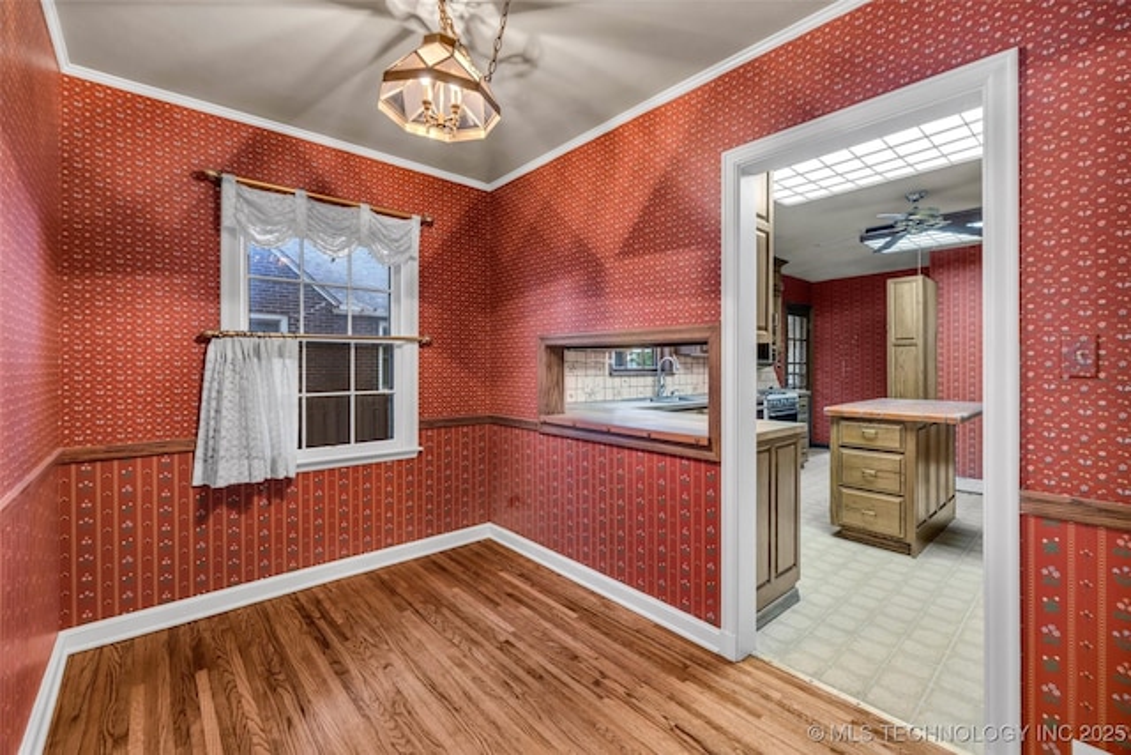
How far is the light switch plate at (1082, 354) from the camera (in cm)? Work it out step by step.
Edge pixels: (1080, 334), (1080, 378)
Real size ≈ 12.4 cm
Size in pixels = 378 − 334 = 44 px
Focal length ≈ 490 px
Distance = focal length × real size / size in pixels = 490 × 12.4 / 44 = 138.1 cm
